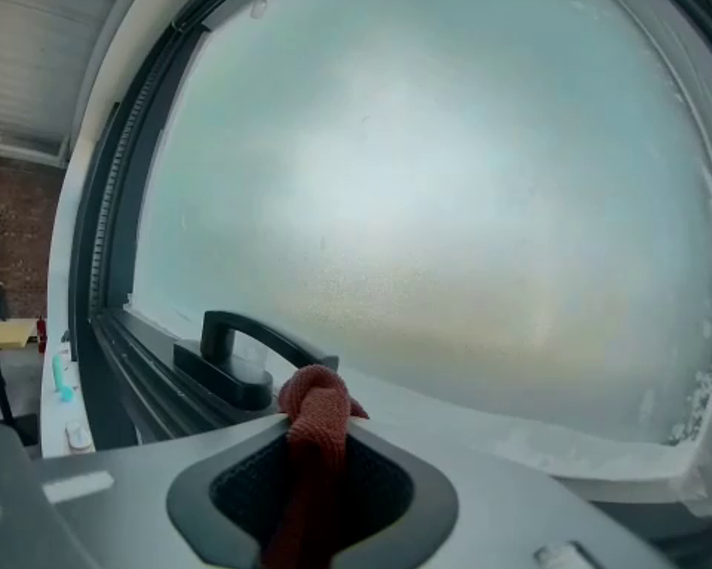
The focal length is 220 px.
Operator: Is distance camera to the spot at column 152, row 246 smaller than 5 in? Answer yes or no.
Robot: No
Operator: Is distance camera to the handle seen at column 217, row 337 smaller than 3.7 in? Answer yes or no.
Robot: No
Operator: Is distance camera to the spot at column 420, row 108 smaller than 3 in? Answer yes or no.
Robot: No
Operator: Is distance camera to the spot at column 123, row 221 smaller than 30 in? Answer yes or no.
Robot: Yes
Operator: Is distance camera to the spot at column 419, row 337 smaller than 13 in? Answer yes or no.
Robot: Yes
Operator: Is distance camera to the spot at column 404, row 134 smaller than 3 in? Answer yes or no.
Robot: No
